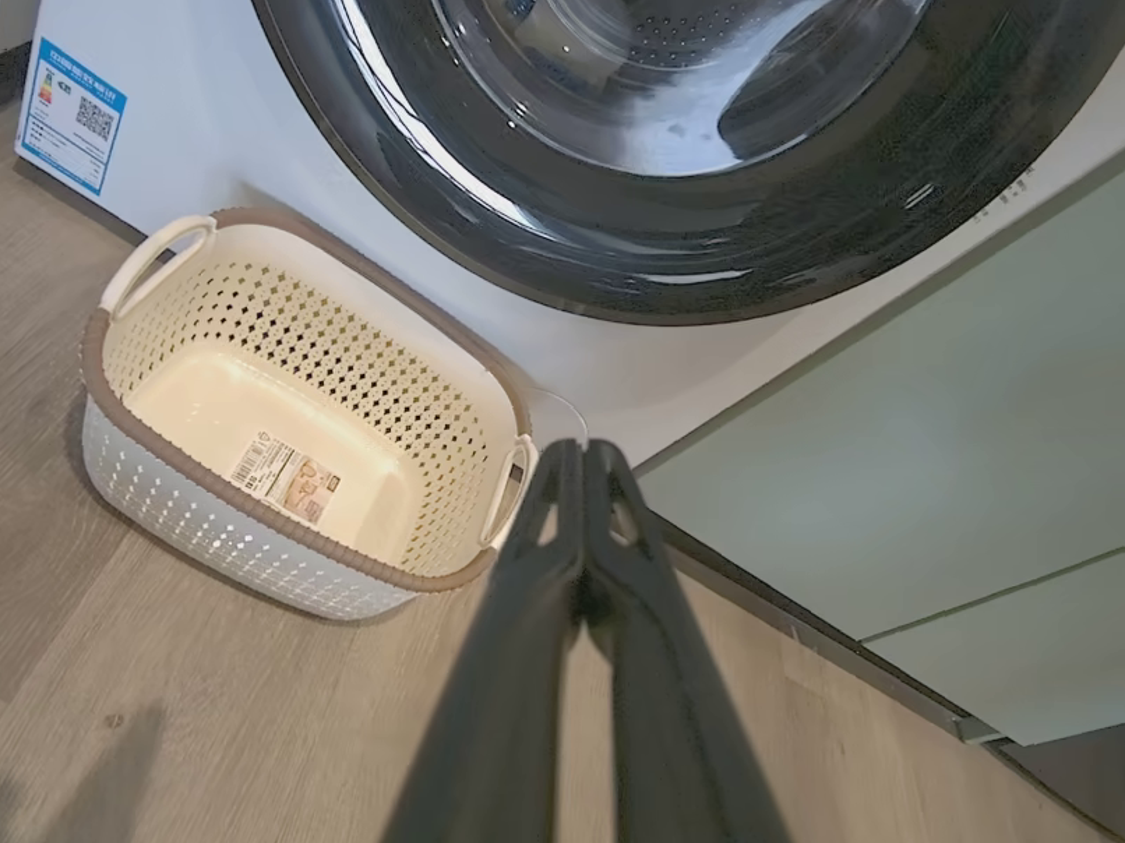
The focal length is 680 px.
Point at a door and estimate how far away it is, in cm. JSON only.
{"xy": [672, 250], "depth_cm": 47.1}
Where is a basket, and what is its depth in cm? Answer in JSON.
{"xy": [253, 345], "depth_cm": 60.1}
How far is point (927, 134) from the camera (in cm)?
39.5
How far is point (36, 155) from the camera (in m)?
0.552
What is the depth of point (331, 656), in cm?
52.3
